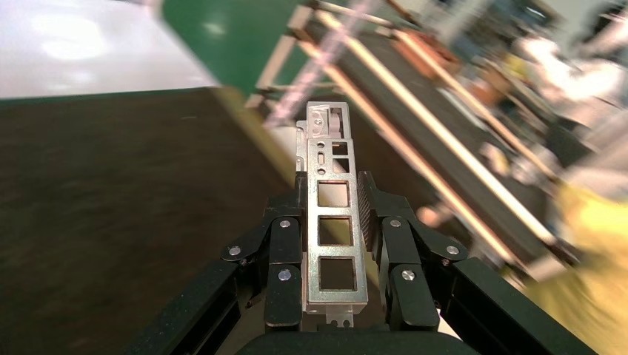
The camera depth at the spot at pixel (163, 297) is 31.3 cm.
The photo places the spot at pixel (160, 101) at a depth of 43.9 cm.
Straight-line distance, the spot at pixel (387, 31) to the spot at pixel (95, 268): 150.6 cm.
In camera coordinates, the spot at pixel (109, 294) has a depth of 28.7 cm.
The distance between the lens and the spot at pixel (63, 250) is 28.2 cm.
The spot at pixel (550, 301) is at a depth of 119.0 cm.
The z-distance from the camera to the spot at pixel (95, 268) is 29.1 cm.
